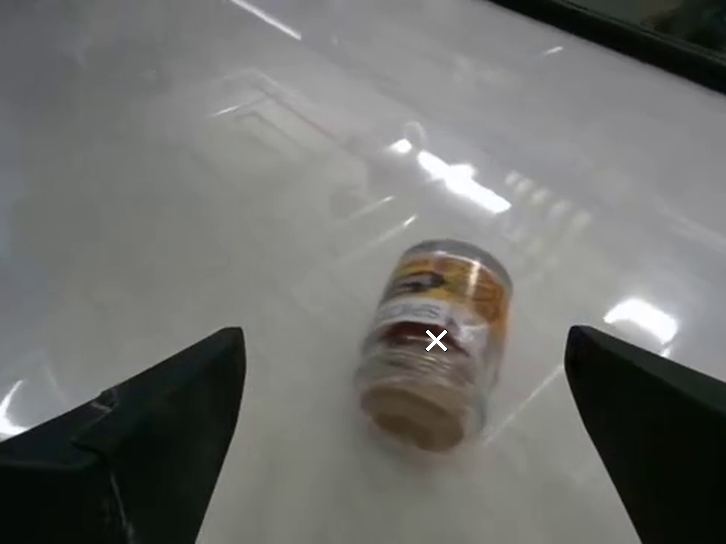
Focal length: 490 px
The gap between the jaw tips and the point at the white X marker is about 2.0 centimeters.
